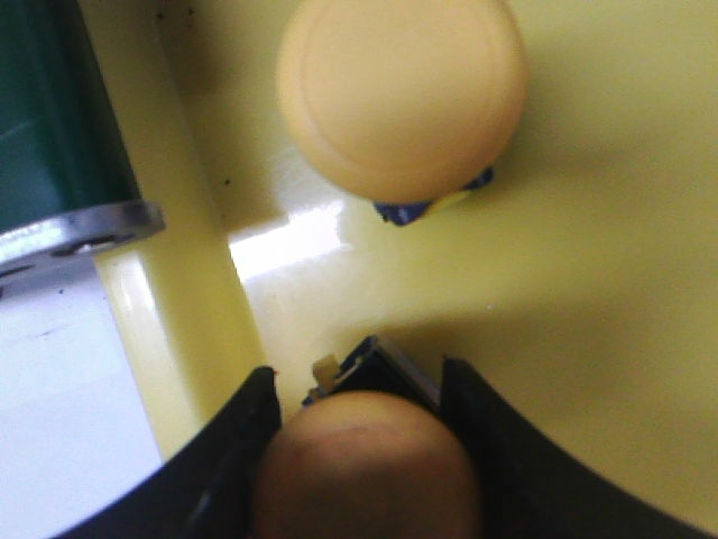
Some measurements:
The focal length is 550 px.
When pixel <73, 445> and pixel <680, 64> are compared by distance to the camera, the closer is pixel <680, 64>.
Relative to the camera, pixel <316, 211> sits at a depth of 16.8 centimetres.
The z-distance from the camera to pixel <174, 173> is 15.7 centimetres.
